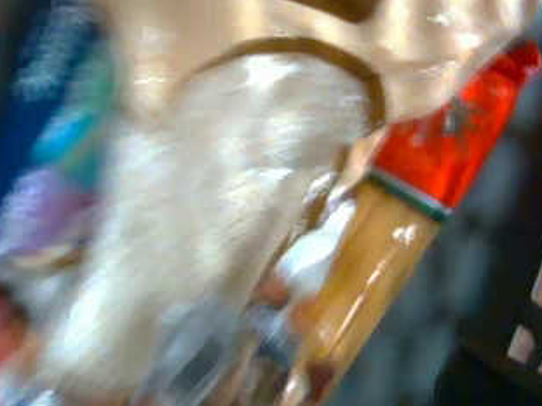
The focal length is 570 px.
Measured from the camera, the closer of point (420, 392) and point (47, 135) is point (47, 135).
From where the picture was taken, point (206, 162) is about 17.6 centimeters away.
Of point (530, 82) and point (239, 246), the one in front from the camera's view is point (239, 246).
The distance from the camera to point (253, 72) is 16.6 centimeters.
